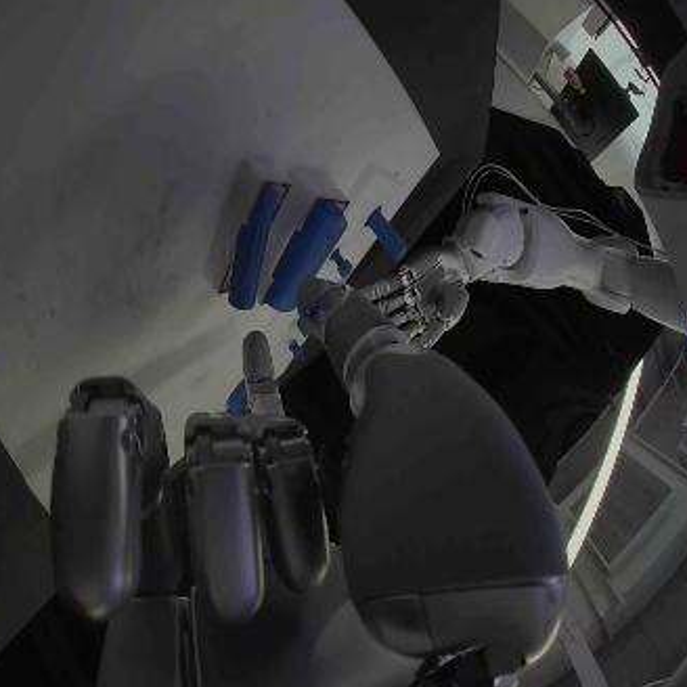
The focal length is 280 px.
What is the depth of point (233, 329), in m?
0.21
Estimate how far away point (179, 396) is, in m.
0.18
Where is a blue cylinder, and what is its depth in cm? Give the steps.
Pixel: (308, 250)
Edges: (271, 306), (338, 203)
Apparent size = sqrt((338 - 271)^2 + (306 - 203)^2) = 123 px
Real size: about 6.3 cm
Depth = focal length * real size / apparent size = 280 * 6.3 / 123 = 14.3 cm
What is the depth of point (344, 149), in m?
0.14
